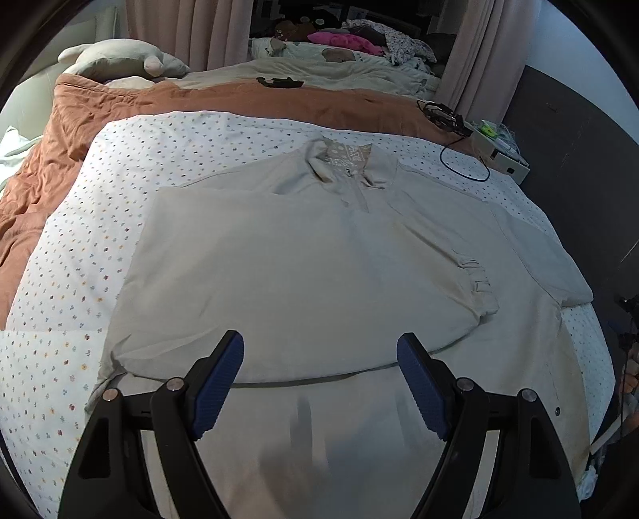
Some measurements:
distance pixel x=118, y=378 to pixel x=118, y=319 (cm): 6
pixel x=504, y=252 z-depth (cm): 35
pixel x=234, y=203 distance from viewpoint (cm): 31
